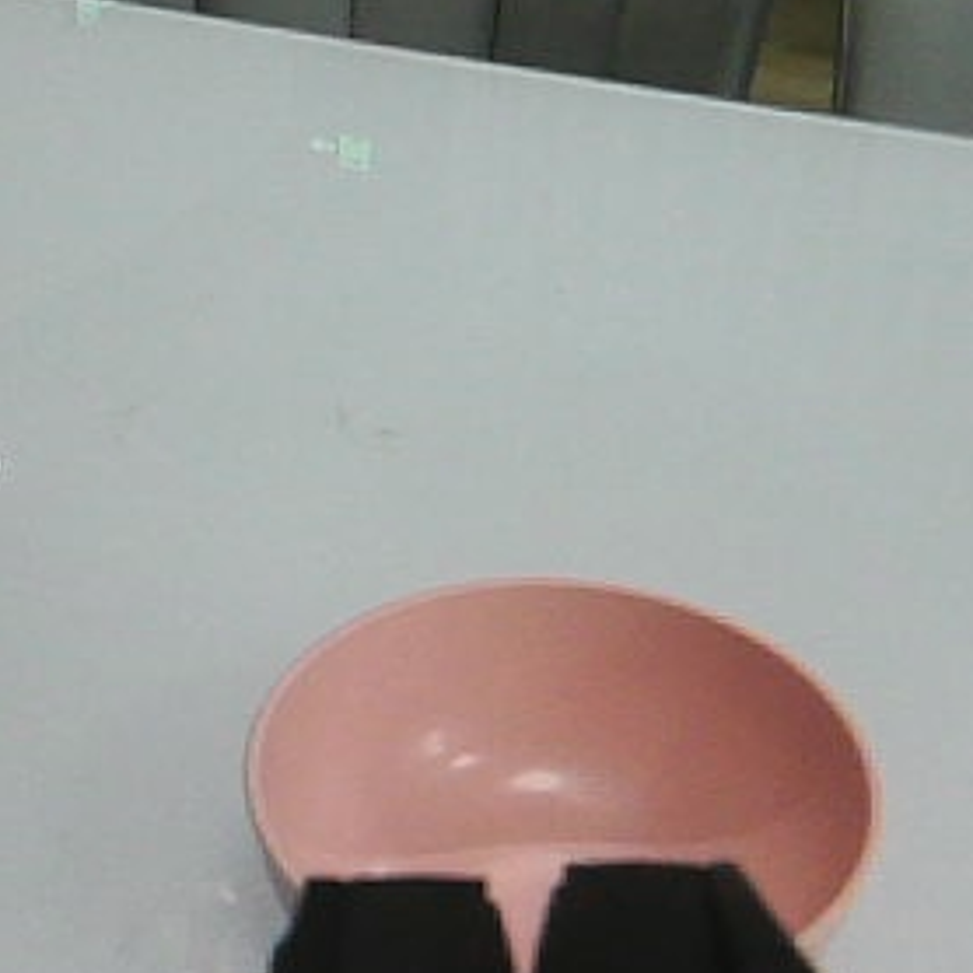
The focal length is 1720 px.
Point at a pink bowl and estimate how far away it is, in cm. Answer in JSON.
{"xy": [505, 733], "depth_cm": 41.2}
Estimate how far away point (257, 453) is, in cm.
58.1
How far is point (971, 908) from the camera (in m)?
0.417
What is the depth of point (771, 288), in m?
0.706
